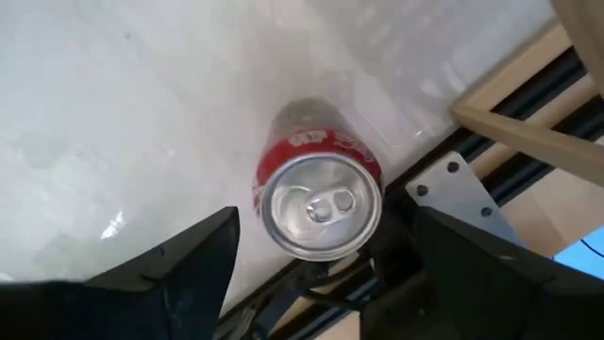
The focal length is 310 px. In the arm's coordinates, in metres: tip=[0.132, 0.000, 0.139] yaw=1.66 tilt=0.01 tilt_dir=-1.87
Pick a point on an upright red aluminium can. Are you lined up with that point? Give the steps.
Upright red aluminium can: pixel (321, 202)
Where the gripper would land: (325, 180)
Gap right in the image ≈ -0.002 m
Gap up in the image ≈ -0.011 m
Image right, in the arm's axes = (cos(yaw), sin(yaw)) = (cos(1.66), sin(1.66)) = (-0.089, 0.996)
Image up, in the arm's axes = (-sin(yaw), cos(yaw)) = (-0.996, -0.089)
Move = gap right · image right + gap up · image up = -0.002 · (-0.089, 0.996) + (-0.011) · (-0.996, -0.089) = (0.011, -0.001) m
New position = tip + move = (0.132, 0.000) + (0.011, -0.001) = (0.143, -0.001) m
Distance to move = √(0.011² + (-0.001)²) = 0.011 m
Lined up (within 0.02 m)? 0.011 < 0.02, so yes
